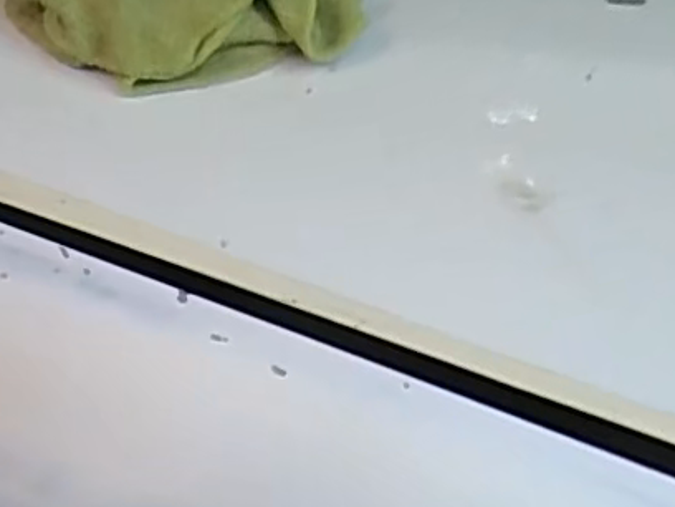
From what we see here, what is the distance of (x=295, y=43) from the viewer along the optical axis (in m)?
0.371

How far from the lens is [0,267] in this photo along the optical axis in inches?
11.57

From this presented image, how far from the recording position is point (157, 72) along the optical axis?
341 millimetres

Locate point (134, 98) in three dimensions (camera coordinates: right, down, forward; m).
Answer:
(-0.078, -0.059, 0.351)

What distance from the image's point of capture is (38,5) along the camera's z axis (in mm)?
359

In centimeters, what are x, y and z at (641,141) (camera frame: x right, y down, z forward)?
(11.8, -4.4, 38.6)

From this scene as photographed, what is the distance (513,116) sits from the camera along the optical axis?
377 mm

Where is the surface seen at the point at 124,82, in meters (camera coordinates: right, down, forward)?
(-0.080, -0.065, 0.347)

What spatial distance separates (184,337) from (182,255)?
0.089ft

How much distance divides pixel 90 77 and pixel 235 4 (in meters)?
0.062

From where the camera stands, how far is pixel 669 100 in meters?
0.402

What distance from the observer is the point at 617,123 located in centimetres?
38.9

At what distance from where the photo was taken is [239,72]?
1.199ft

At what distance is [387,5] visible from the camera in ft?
1.368

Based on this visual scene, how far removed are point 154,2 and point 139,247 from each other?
0.095 m
